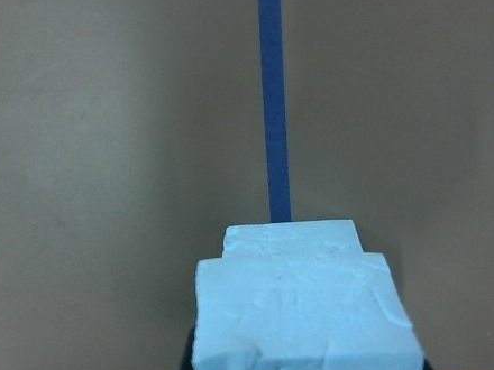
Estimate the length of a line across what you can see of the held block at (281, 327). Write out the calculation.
Physical span ≈ 6.1 cm
Edges: (195, 327), (412, 327)
Apparent span = 412 − 195 = 217 px
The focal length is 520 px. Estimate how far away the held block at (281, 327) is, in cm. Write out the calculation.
Depth = focal length × physical span / apparent span = 520 × 6.1 / 217 = 14.6 cm
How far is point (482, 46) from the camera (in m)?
0.229
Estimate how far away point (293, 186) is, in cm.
24.8
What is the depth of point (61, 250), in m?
0.260
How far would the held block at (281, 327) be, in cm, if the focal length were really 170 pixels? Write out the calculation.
Depth = focal length × physical span / apparent span = 170 × 6.1 / 217 = 4.8 cm
